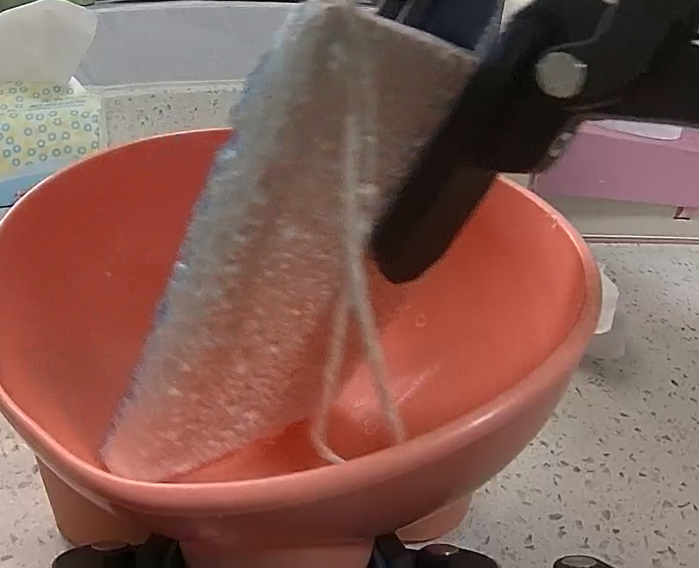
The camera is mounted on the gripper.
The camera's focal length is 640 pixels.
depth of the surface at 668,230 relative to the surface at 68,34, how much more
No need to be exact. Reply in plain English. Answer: My estimate is 5 cm.
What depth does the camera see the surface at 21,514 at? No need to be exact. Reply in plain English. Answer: Maybe 15 cm.
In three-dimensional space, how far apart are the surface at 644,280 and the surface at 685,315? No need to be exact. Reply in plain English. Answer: Looks like 3 cm.
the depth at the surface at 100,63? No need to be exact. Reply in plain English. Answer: The camera is 40 cm from the surface at 100,63.
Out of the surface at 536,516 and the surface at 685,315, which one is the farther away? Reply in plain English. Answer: The surface at 685,315 is the more distant one.
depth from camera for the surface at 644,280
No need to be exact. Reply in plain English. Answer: Somewhere near 33 cm.
